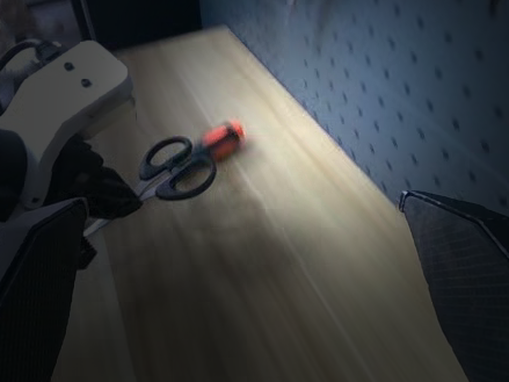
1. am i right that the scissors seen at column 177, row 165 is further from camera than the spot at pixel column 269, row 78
no
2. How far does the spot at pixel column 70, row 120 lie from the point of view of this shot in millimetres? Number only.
234
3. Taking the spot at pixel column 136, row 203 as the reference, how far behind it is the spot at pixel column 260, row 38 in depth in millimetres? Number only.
218
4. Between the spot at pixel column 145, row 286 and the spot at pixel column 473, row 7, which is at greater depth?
spot at pixel column 145, row 286
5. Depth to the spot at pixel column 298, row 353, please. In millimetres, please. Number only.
303
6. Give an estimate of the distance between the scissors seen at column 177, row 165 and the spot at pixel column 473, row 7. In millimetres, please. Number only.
254
